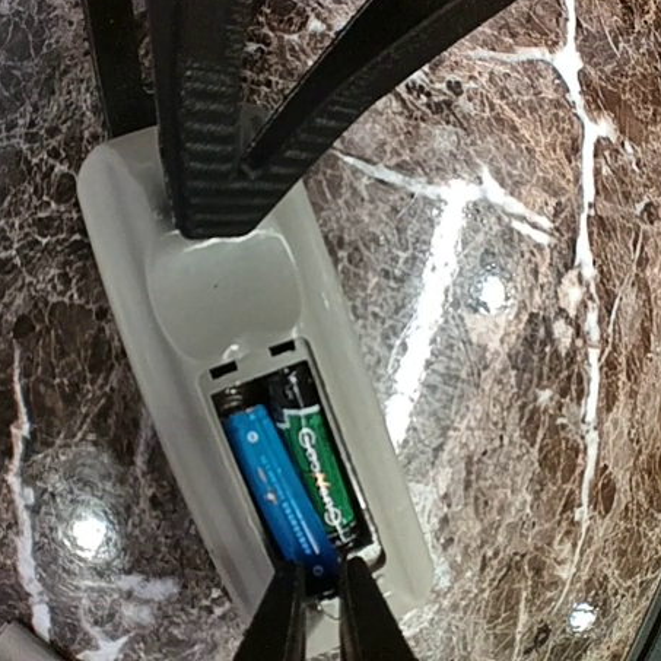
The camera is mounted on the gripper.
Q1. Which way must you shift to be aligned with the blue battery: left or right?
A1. left

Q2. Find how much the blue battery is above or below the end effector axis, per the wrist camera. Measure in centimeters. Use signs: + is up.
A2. 1.6

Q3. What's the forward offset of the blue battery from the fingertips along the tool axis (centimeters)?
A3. 1.4

